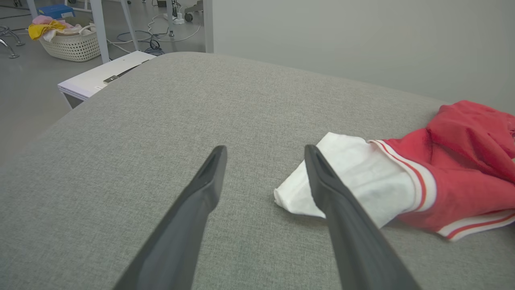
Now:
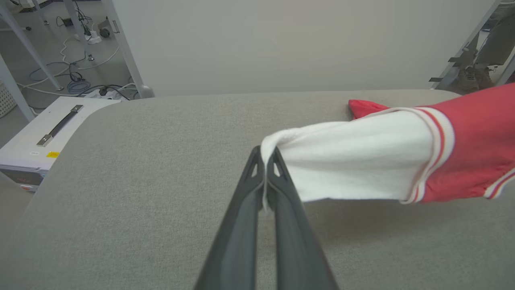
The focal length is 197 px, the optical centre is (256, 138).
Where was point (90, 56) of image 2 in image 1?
[171, 32]
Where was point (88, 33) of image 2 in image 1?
[175, 14]
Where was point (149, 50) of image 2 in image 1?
[230, 16]
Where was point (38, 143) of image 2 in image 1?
[105, 80]
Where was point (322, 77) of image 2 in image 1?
[409, 87]
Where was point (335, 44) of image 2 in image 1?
[437, 50]
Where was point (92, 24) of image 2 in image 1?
[180, 8]
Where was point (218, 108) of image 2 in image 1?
[291, 74]
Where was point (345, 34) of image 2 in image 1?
[453, 40]
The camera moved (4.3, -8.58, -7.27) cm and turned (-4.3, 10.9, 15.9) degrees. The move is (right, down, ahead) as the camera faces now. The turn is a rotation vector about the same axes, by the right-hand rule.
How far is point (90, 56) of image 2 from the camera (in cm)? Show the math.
Match in image 1: (171, 32)
Lens distortion: too large to triangulate
Depth by eye ≈ 127.5 cm
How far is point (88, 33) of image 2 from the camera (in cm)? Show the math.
Match in image 1: (175, 14)
Lens distortion: too large to triangulate
Depth by eye ≈ 147.2 cm
